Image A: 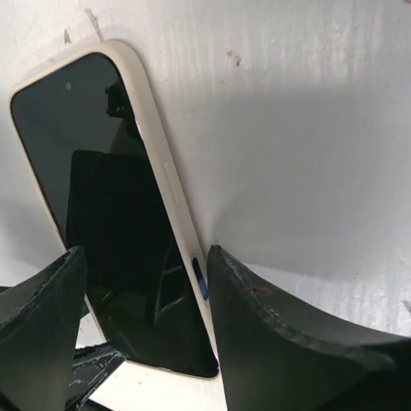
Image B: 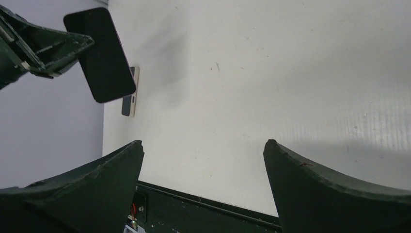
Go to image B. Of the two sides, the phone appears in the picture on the left.
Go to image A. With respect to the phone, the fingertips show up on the right side of the frame.
